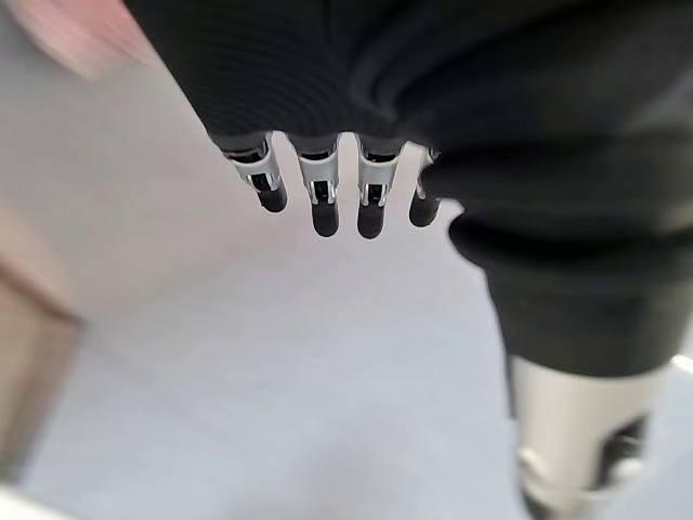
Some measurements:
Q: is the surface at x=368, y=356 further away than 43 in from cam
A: No.
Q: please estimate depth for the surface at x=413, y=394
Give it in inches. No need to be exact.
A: 23
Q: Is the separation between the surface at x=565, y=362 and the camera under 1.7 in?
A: No.
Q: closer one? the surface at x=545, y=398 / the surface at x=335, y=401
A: surface at x=545, y=398
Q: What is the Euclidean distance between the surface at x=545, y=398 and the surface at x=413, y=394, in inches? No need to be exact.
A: 22
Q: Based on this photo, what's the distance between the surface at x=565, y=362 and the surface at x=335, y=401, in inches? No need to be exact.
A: 22
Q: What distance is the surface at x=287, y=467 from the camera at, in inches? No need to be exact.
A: 22
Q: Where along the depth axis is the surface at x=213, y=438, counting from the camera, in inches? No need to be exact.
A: 23
